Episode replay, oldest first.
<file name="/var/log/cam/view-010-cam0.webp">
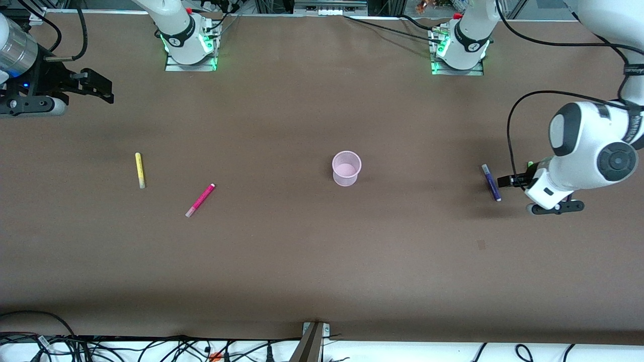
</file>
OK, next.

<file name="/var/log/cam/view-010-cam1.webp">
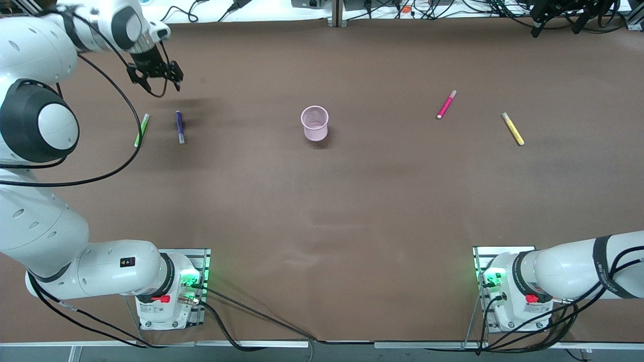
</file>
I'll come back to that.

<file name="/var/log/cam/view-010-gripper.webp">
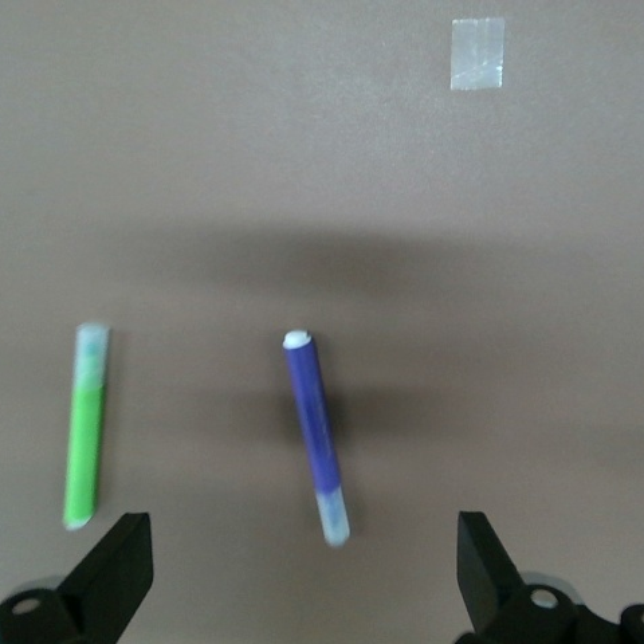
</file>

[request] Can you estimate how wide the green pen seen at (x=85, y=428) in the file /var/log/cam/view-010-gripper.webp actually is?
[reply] approximately 1.9 cm
